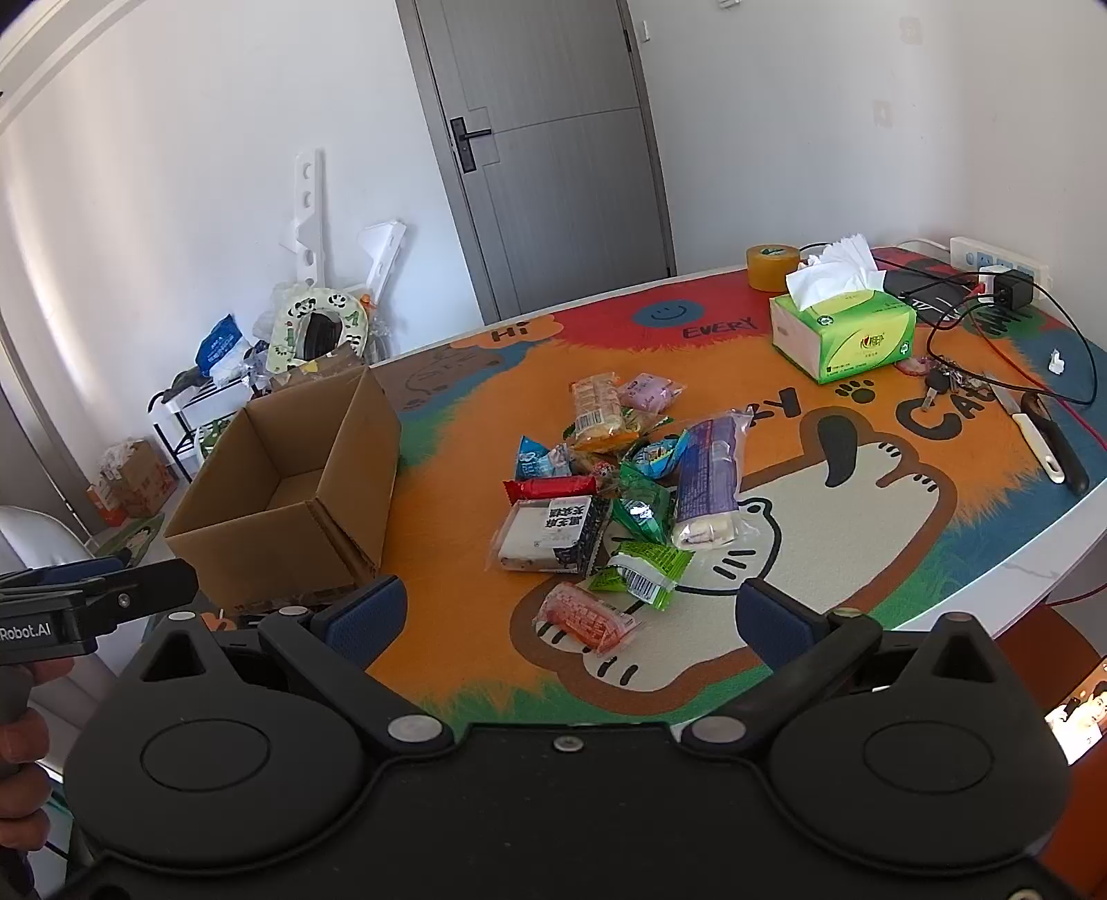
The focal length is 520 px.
If the tape roll is dragged toward the red packet located at 584,616, which side of the tape roll trails, right or left?
=> right
Would a gripper moving from the red packet located at 584,616 to the tape roll need to go leftward in the frame?
=> no
In top-left-origin pixel coordinates, is the y of the tape roll minus the y of the red packet located at 584,616 positive or negative?
=> negative
Rotate this image 180 degrees: would the tape roll then appear higher than the red packet located at 584,616?
=> no
In a depth map coloured red for near and blue for far, would the red packet located at 584,616 be redder than the tape roll?
=> yes
